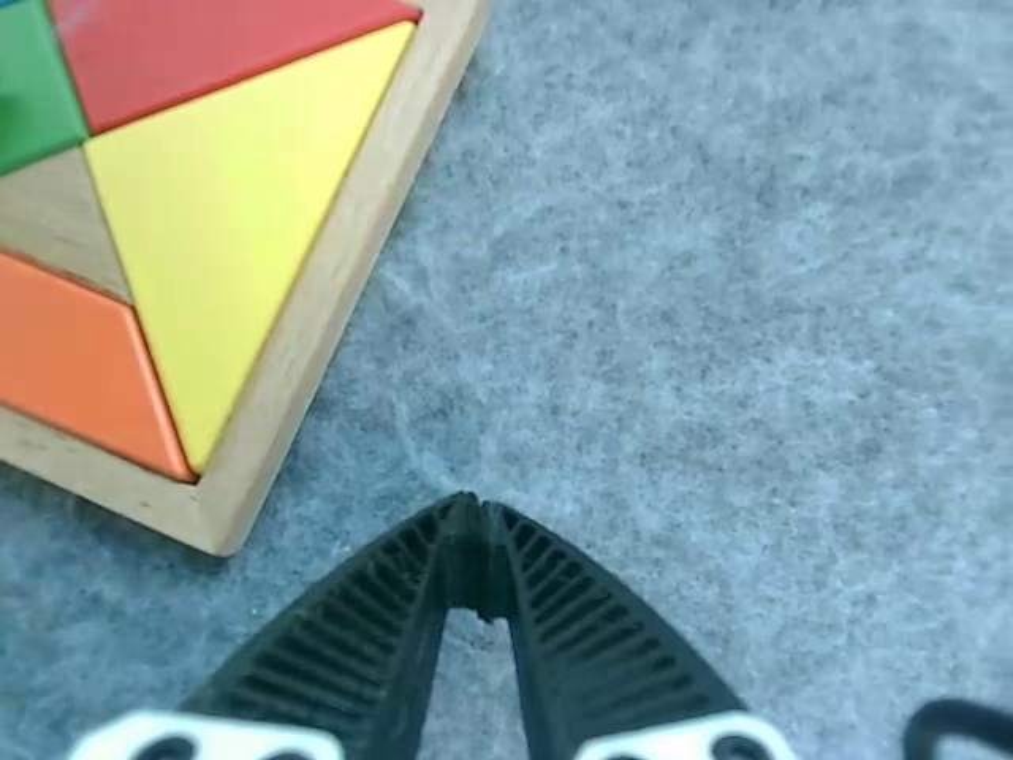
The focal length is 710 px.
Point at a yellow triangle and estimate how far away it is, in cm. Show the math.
Position in the image: (216, 186)
Opposite edges: (88, 144), (308, 249)
Span in the image = √((308 - 88)² + (249 - 144)²) = 244 px
Real span ≈ 4.7 cm
Distance = focal length · real span / span in the image = 710 · 4.7 / 244 = 13.7 cm
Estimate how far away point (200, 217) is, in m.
0.134
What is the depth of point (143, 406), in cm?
12.9
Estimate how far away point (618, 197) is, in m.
0.145
